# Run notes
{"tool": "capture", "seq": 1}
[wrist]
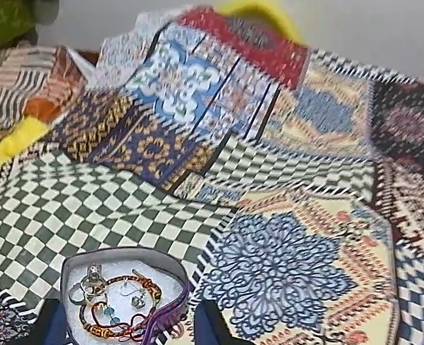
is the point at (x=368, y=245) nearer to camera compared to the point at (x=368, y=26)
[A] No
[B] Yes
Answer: B
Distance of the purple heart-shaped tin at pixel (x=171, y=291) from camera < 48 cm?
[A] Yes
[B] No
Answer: A
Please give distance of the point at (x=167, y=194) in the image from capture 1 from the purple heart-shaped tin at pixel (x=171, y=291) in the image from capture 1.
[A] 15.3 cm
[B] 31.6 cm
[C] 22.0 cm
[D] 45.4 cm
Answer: A
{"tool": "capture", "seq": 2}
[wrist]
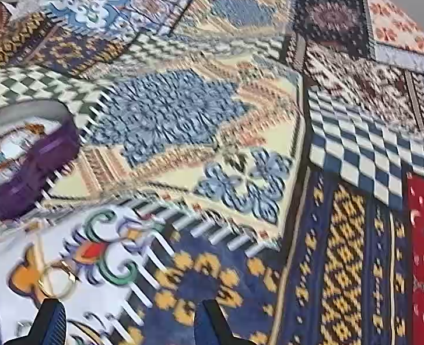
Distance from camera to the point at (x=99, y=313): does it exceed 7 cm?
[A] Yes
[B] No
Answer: A
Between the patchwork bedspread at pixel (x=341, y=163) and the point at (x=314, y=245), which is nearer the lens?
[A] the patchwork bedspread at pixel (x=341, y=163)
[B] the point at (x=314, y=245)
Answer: B
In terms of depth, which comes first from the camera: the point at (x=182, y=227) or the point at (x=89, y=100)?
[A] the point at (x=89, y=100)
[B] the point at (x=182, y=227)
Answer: B
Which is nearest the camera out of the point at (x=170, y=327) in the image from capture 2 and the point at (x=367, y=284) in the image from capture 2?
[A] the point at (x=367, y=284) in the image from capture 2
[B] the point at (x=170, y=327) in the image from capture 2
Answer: B
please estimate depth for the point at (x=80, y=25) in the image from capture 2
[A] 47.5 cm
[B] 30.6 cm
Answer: A
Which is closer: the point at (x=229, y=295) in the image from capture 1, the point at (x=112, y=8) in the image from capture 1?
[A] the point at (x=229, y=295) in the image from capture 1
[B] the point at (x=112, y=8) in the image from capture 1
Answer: A
